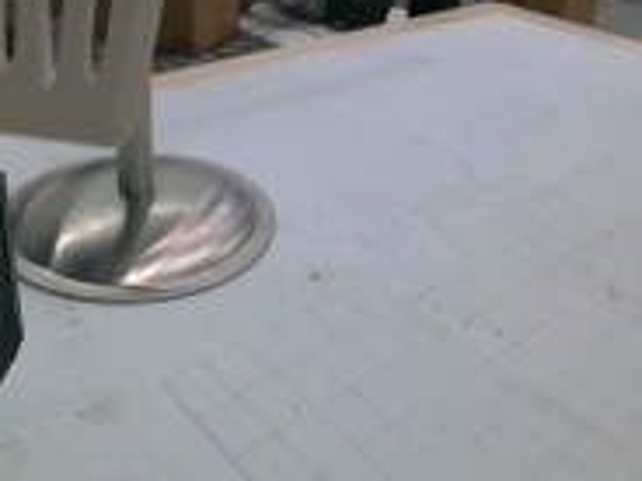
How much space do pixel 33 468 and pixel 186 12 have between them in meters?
2.35

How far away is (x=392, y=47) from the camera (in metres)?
0.68

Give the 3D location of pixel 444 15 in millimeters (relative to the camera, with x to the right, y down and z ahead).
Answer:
(138, -254, 846)

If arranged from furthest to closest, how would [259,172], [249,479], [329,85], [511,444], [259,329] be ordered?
1. [329,85]
2. [259,172]
3. [259,329]
4. [511,444]
5. [249,479]

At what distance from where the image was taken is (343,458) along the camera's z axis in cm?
28.1

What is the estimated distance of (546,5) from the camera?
289.9cm

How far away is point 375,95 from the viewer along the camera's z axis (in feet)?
1.90

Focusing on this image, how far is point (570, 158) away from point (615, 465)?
26.3cm

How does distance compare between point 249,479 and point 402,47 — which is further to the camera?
point 402,47

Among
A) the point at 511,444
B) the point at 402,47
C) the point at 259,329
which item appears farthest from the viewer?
the point at 402,47

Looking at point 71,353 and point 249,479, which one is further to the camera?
point 71,353

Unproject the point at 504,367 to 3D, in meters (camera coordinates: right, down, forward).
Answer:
(0.076, 0.053, 0.330)

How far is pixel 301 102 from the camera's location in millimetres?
556

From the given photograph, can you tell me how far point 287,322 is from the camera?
34.2 cm

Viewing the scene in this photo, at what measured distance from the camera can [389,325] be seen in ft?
1.14

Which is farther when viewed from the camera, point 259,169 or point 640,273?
point 259,169

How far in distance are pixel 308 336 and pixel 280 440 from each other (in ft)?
0.20

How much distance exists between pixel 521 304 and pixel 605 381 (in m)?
0.05

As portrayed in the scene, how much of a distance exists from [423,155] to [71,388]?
285 mm

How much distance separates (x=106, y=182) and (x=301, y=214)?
109 mm

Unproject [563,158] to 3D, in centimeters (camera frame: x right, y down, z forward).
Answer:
(15.8, -5.5, 50.9)

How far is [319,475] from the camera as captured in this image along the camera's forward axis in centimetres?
27.4

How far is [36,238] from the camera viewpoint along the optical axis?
36.6cm
